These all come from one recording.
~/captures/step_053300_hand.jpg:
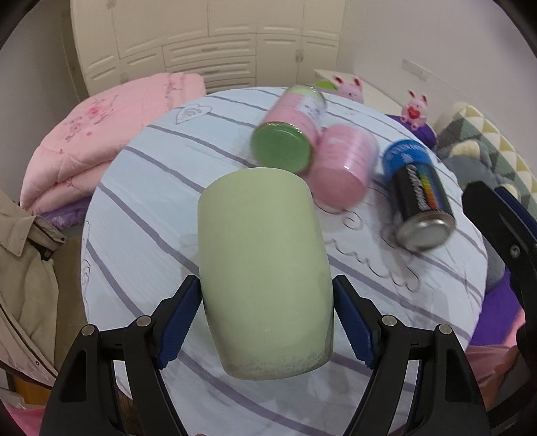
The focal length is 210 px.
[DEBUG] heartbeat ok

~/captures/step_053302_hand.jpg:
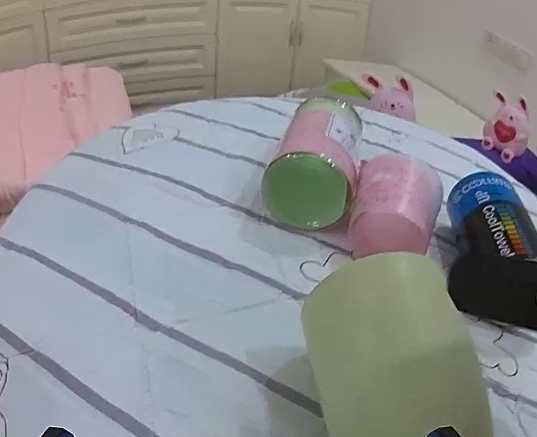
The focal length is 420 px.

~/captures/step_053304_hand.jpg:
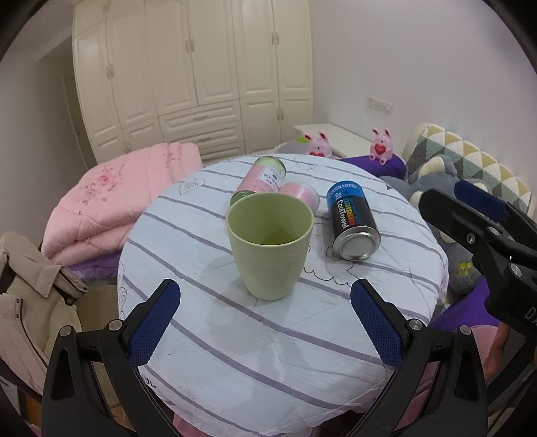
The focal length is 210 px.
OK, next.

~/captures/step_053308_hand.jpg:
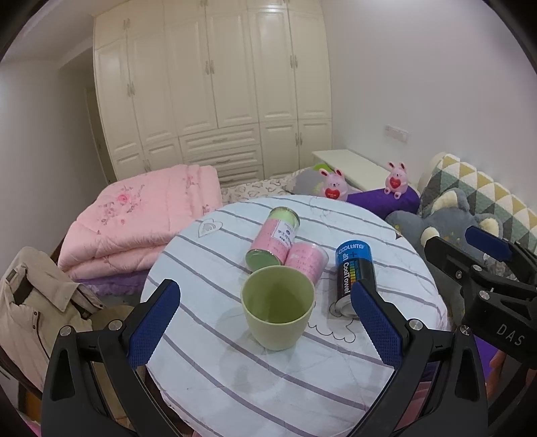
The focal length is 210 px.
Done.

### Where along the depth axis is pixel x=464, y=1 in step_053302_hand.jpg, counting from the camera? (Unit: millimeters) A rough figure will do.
Approx. 1385 millimeters

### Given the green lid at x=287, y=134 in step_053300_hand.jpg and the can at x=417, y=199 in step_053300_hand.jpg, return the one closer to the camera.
The can

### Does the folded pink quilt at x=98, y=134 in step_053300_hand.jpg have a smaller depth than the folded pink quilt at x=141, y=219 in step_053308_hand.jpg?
Yep

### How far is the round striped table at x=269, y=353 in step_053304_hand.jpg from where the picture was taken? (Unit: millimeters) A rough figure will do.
Approx. 177 millimeters

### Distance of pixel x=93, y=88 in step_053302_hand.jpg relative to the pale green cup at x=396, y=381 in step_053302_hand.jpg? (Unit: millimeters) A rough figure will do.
Approx. 1343 millimeters

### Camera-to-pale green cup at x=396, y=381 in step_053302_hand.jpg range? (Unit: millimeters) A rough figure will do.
Approx. 140 millimeters

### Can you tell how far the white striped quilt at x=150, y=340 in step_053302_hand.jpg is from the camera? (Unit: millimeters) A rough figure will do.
Approx. 219 millimeters

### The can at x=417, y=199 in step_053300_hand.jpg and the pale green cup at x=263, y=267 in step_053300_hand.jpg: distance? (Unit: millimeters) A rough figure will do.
Approx. 150 millimeters

